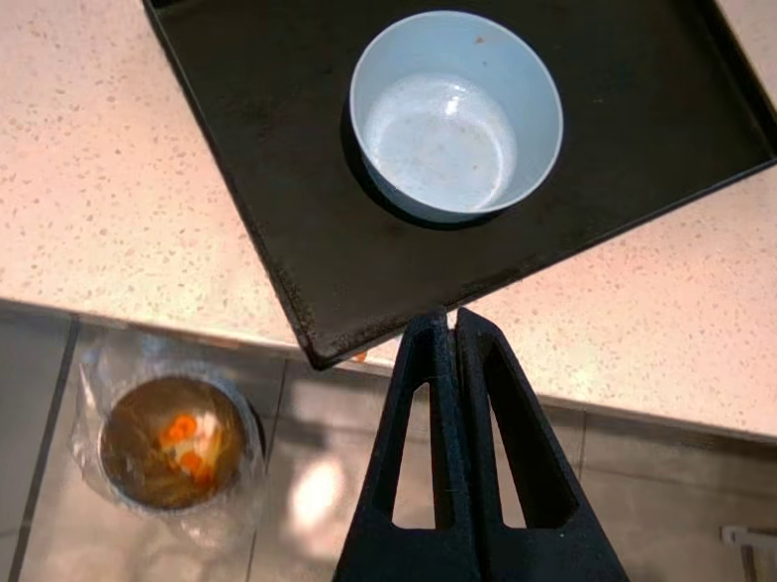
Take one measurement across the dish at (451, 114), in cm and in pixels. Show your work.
Physical size ~ 11.6 cm
Opposite edges: (357, 146), (552, 80)
Size in the image = sqrt((552 - 357)**2 + (146 - 80)**2) = 206 px
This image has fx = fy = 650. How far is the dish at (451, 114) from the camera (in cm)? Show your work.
Depth = focal length * physical size / size in the image = 650 * 11.6 / 206 = 36.6 cm
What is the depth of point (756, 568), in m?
1.27
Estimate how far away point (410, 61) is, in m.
0.38
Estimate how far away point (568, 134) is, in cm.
40.6
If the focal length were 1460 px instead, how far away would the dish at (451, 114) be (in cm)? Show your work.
Depth = focal length * physical size / size in the image = 1460 * 11.6 / 206 = 82.2 cm
